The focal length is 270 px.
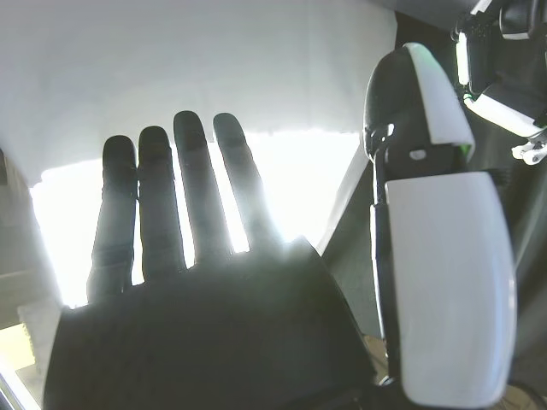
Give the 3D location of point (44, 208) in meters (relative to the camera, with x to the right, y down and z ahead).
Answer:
(-0.267, -0.013, 0.303)

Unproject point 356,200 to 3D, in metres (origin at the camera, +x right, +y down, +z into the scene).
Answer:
(0.262, -0.063, 0.871)

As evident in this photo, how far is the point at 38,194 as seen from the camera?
0.963 feet

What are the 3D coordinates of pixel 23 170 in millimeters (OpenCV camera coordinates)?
(-268, -53, 276)

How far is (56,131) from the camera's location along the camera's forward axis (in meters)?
0.282

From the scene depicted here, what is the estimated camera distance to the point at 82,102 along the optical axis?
0.941 feet

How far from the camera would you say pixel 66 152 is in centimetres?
29.6

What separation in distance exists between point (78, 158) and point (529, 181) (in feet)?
3.344

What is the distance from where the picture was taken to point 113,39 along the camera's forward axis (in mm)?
280

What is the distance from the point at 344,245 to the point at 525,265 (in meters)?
0.511

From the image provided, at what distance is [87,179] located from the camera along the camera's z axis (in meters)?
0.323

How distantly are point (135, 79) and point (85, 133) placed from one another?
8.4 centimetres

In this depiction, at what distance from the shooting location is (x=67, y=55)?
0.261m

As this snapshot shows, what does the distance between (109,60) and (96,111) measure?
0.058 metres

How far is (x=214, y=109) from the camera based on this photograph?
1.295 ft

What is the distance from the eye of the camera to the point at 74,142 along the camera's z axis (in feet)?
0.975
